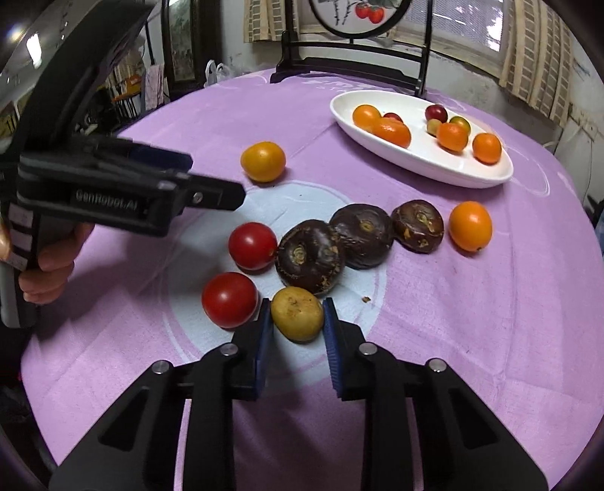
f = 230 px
Find the distance between the point at (486, 164) and the camera. [cm] Answer in JSON.
Answer:
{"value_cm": 22.4}
Give a pixel on a small yellow fruit, and its distance along the optical axis in cm. Answer in JSON.
Answer:
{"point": [298, 313], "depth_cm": 10.4}
is the camera less than 8 cm away from the point at (405, 269)
Answer in JSON.
Answer:
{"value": false}
How far away from the viewer does the orange fruit at (469, 224) sit, in cm? Answer in JSON.
Answer:
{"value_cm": 13.6}
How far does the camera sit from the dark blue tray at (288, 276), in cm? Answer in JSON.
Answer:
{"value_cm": null}
